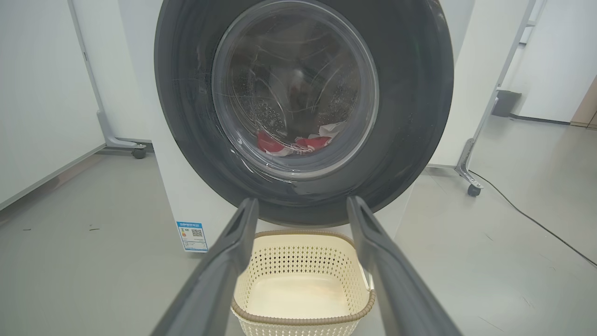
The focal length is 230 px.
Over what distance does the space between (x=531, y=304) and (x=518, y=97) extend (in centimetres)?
259.5

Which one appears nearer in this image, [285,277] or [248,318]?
[248,318]

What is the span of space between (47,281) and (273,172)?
1.668ft

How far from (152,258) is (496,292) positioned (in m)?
0.932

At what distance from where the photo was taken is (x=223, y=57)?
1.247 feet

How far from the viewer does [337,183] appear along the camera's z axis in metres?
0.452

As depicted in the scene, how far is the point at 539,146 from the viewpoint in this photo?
1.688m

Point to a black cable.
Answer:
(536, 221)

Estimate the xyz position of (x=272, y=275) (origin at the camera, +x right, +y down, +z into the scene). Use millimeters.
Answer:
(-65, 238, 558)

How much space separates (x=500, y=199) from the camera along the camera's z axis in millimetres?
1046

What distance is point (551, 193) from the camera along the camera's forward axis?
3.628 feet

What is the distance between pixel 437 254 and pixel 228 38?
2.713 ft

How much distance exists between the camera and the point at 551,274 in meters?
0.691

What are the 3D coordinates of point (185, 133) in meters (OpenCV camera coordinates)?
(-0.208, -0.082, 0.416)

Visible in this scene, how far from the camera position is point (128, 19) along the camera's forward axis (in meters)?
0.342

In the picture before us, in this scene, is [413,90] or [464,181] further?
[464,181]

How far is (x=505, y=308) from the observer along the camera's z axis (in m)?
0.589

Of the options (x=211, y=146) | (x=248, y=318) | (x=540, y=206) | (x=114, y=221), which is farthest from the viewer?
(x=540, y=206)
